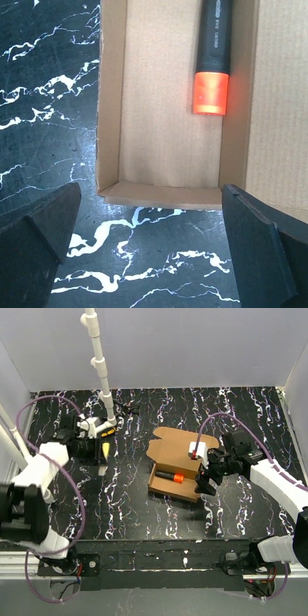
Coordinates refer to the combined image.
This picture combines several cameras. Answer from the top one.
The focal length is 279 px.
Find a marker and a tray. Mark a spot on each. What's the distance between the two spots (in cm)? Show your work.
Marker: pixel (210, 58), depth ≈ 22.1 cm
Tray: pixel (167, 128), depth ≈ 24.1 cm
Gap in the image plane ≈ 6.4 cm
Depth gap = 24.1 - 22.1 = 2.0 cm
Distance = sqrt(gap in the image plane^2 + depth gap^2) = sqrt(6.4^2 + 2.0^2) = 6.7 cm
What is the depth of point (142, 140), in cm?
24.2
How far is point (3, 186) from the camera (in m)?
0.25
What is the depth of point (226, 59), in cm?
22.3
